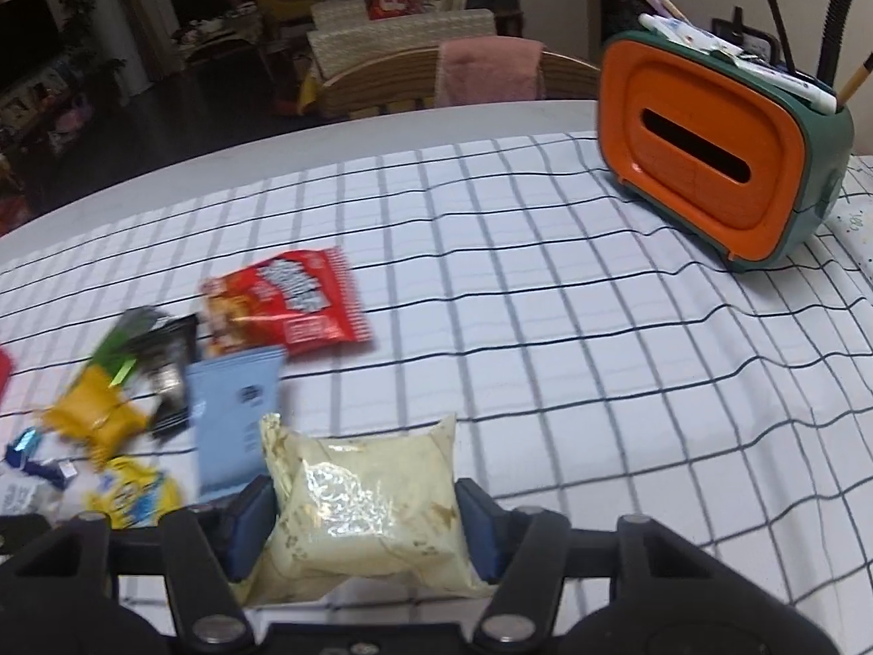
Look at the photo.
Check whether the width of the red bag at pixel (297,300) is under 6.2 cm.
No.
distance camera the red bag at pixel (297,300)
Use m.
0.307 m.
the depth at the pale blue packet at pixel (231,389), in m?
0.272 m.
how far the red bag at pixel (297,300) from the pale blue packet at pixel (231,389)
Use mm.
73 mm.
